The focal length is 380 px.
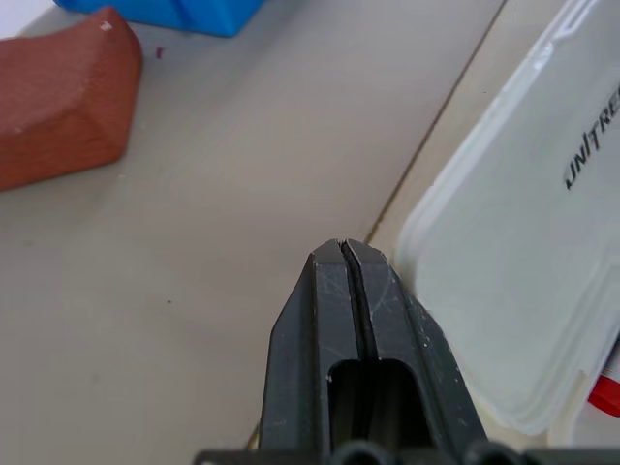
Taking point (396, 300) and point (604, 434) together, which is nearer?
point (396, 300)

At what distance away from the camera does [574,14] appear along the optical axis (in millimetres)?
115

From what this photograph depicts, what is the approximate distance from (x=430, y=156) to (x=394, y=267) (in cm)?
13.4

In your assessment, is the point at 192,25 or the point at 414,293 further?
the point at 192,25

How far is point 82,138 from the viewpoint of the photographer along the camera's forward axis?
221 mm

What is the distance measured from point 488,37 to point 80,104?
24.5 cm

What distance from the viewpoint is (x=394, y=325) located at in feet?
0.212

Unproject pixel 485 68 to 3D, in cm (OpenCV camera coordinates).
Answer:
(10.3, -9.7, 22.2)

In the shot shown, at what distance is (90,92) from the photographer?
0.222m

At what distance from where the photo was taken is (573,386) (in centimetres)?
12.8

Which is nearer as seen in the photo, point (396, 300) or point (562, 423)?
point (396, 300)

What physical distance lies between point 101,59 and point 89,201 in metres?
0.089

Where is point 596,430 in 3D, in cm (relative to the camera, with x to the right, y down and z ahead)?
(9.5, 6.6, 12.6)

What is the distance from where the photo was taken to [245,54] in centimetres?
27.3

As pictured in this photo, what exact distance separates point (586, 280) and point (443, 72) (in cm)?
14.7

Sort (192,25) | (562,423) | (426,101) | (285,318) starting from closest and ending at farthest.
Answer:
1. (285,318)
2. (562,423)
3. (426,101)
4. (192,25)

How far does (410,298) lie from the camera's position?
2.83 inches

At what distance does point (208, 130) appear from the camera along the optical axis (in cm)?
24.2

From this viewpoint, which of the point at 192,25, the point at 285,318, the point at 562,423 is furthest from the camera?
the point at 192,25

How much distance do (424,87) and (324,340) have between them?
0.667 ft

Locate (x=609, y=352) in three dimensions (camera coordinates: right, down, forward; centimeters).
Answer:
(10.4, 4.1, 13.1)

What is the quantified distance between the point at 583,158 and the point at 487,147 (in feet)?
0.199

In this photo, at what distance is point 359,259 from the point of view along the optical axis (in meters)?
0.079
